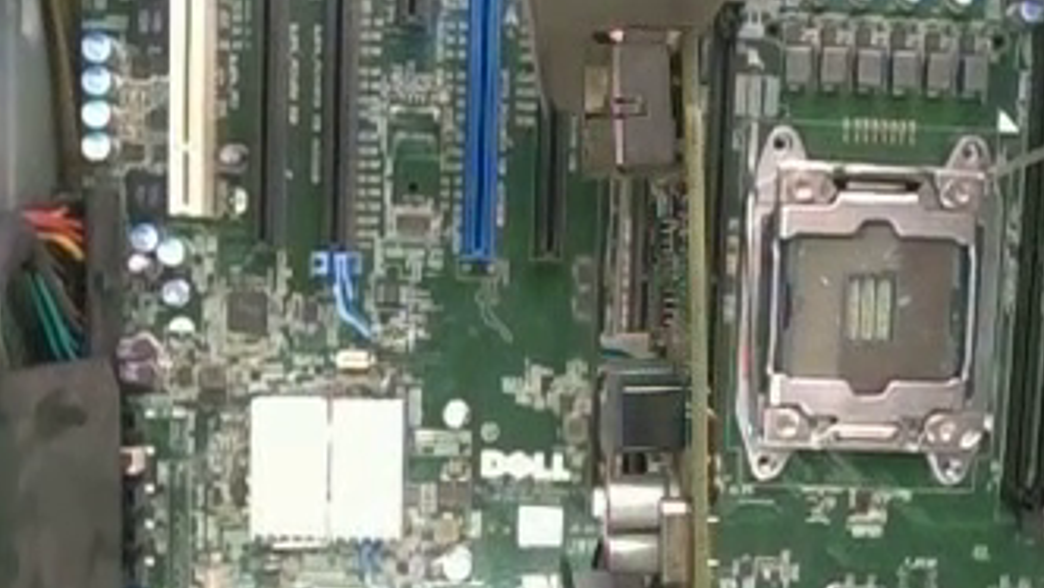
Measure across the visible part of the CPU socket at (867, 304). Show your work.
Actual size ≈ 8.3 cm
Edge pixels: (860, 449), (874, 167)
Size in pixels = √((874 − 860)² + (449 − 167)²) = 282 px
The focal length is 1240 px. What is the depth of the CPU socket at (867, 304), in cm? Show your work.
Depth = focal length × actual size / size in pixels = 1240 × 8.3 / 282 = 36.5 cm
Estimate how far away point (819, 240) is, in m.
0.362
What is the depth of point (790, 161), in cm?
36.0
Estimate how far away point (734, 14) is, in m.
0.351
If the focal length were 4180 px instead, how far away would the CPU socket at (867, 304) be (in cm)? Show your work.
Depth = focal length × actual size / size in pixels = 4180 × 8.3 / 282 = 123.0 cm
